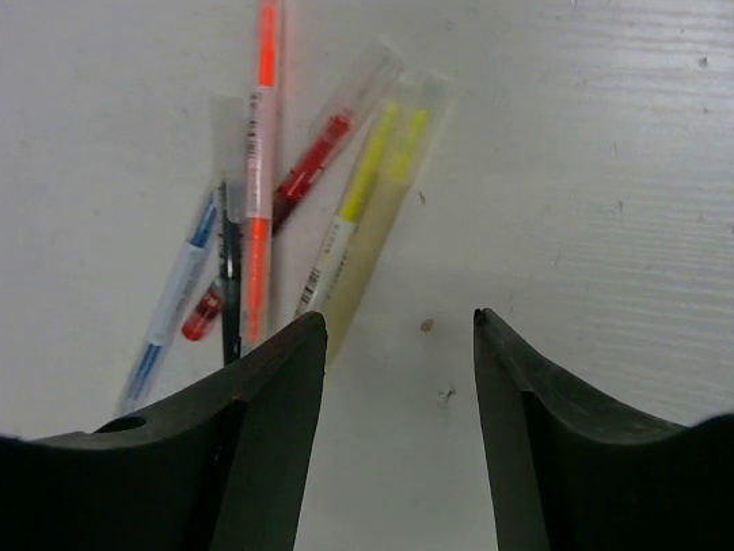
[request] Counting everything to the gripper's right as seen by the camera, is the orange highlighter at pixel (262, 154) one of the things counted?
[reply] no
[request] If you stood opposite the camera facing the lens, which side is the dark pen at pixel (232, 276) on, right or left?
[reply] right
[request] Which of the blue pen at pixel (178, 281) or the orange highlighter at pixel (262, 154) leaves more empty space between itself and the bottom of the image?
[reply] the orange highlighter
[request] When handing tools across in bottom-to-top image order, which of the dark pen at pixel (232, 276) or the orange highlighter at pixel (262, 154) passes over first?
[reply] the dark pen
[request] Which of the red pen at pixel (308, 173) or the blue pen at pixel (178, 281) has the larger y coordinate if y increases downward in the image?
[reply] the blue pen
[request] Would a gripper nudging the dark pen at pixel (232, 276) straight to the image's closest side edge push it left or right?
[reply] left
